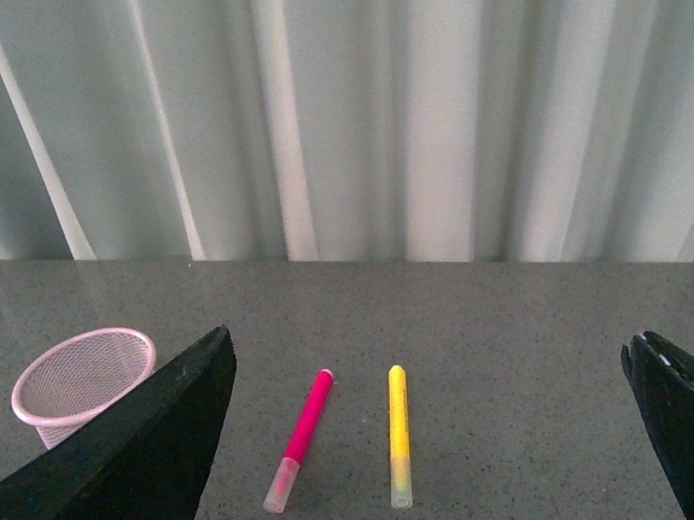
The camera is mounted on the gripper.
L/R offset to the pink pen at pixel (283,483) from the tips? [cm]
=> left 8 cm
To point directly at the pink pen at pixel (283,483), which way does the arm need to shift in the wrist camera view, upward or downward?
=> down
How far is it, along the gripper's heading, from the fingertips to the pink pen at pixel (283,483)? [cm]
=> 14 cm
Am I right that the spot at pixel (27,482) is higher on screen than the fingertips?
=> no
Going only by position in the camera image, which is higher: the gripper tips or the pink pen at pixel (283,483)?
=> the gripper tips
